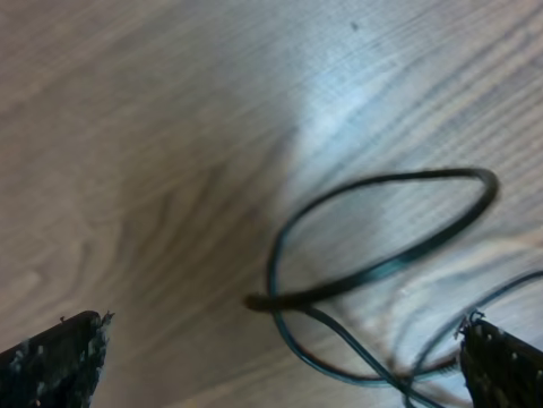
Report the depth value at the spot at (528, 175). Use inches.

8.2 in

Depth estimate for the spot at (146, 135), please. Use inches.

8.7 in

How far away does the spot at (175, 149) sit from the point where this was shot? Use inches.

8.7 in

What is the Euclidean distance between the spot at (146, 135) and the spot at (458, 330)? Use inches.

9.0 in

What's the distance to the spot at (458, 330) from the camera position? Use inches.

9.0 in

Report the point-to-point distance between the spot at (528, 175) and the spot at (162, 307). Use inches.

9.4 in

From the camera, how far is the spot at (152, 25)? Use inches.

8.3 in

